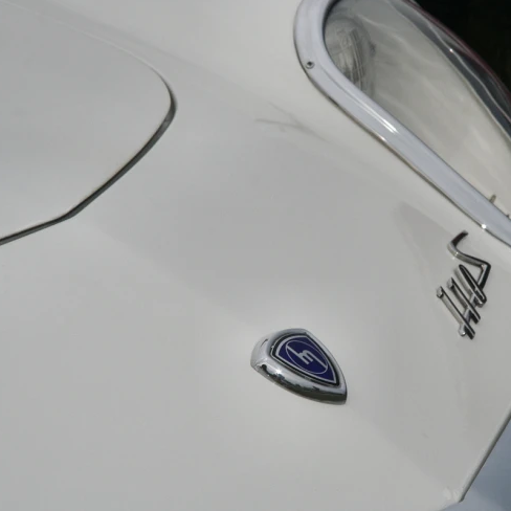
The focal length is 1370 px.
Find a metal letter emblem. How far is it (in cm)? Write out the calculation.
Location: (465, 289)
Edges: (464, 231), (468, 337)
Apparent size = √((468 − 464)² + (337 − 231)²) = 106 px
Real size ≈ 8.4 cm
Distance = focal length × real size ÷ apparent size = 1370 × 8.4 ÷ 106 = 108.6 cm
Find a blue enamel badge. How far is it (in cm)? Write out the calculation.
Location: (300, 365)
Edges: (259, 341), (347, 392)
Apparent size = √((347 − 259)² + (392 − 341)²) = 102 px
Real size ≈ 6.9 cm
Distance = focal length × real size ÷ apparent size = 1370 × 6.9 ÷ 102 = 92.7 cm
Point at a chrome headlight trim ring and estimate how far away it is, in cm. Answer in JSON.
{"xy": [405, 137], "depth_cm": 115.9}
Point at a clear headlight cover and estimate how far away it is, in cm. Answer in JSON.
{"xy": [447, 106], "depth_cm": 128.1}
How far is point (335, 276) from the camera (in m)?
1.008
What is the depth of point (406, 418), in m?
0.964
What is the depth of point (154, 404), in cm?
88.7
